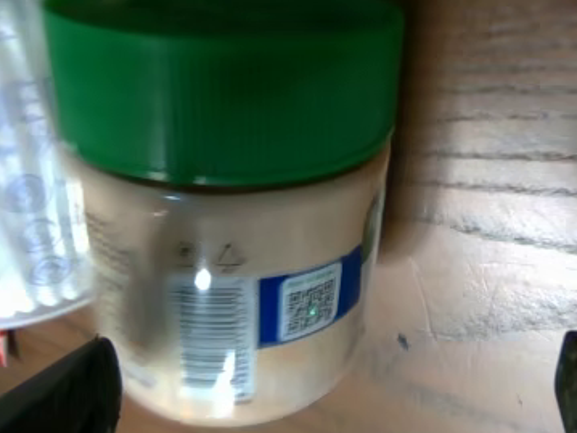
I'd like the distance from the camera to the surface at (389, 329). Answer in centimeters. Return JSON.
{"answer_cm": 16.2}
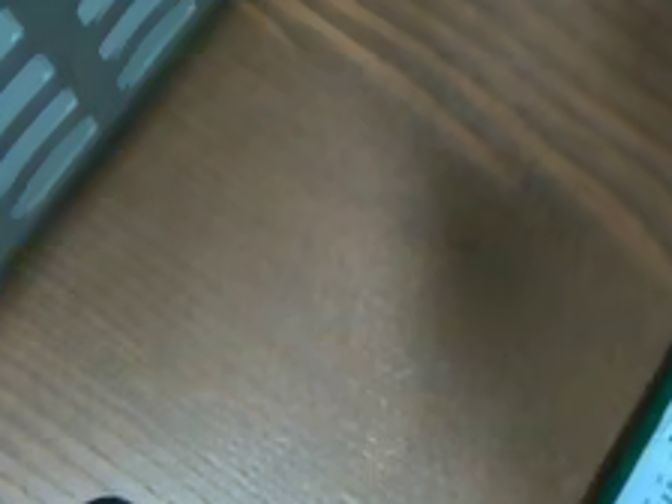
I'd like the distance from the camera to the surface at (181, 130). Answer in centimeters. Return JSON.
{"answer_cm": 29.1}
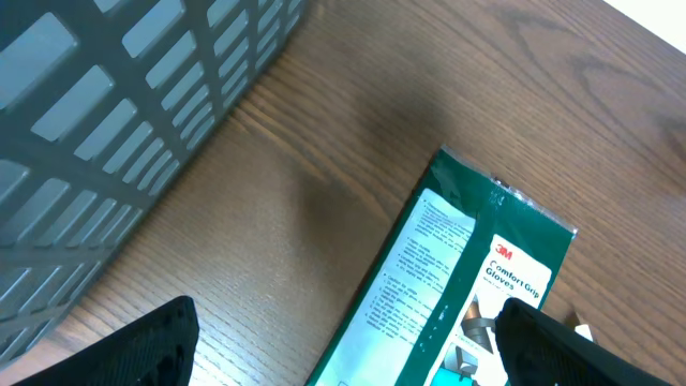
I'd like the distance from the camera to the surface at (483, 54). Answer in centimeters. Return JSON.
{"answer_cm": 34.3}
